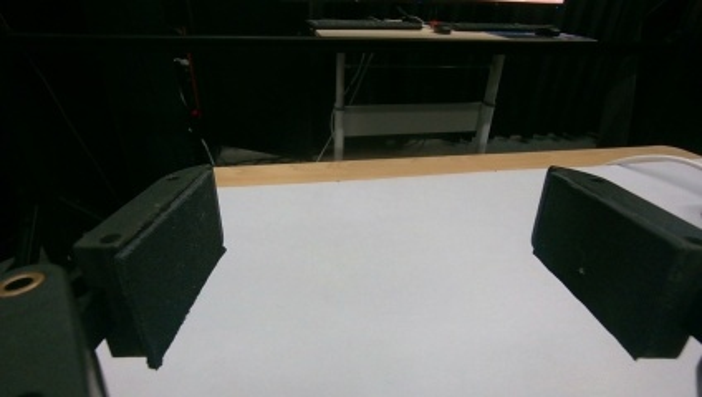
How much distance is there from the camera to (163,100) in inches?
50.77

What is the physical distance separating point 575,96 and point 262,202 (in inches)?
114.84

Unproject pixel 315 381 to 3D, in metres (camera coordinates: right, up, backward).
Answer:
(-0.020, -0.103, -0.203)

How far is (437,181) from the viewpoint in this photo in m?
0.435

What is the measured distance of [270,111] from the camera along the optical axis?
1.901 meters

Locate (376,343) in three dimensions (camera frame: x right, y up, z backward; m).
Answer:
(0.016, -0.091, -0.227)

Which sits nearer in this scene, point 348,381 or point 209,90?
point 348,381

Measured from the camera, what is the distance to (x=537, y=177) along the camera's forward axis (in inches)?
17.68

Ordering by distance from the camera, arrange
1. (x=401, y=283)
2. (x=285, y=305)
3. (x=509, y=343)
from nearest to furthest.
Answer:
(x=509, y=343) → (x=285, y=305) → (x=401, y=283)

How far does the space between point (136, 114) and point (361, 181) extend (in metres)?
1.164

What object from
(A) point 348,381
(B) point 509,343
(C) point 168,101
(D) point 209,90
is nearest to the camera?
(A) point 348,381

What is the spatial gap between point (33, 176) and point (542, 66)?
109.85 inches

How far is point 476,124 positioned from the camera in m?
1.939

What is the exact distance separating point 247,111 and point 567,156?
170.6cm

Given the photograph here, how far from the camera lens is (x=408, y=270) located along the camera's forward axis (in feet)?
0.950

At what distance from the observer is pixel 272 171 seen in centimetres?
45.6

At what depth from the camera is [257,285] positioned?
0.270 m

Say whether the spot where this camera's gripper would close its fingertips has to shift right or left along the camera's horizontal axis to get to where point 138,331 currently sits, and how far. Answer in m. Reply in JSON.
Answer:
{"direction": "left", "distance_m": 0.049}

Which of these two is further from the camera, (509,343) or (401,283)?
(401,283)

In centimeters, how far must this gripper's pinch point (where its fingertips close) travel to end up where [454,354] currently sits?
15.4

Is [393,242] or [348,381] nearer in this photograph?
[348,381]

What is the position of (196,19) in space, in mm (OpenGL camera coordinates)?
(-753, 874, -1733)

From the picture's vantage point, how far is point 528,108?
2.611 m

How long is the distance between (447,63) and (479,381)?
7.476 feet

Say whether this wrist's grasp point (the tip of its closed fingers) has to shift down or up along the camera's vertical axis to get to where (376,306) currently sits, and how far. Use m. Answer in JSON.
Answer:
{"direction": "down", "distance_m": 0.074}

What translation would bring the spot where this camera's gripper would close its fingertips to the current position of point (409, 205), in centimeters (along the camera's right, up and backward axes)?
(5.2, -0.6, -26.8)

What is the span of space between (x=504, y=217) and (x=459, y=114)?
1658 millimetres
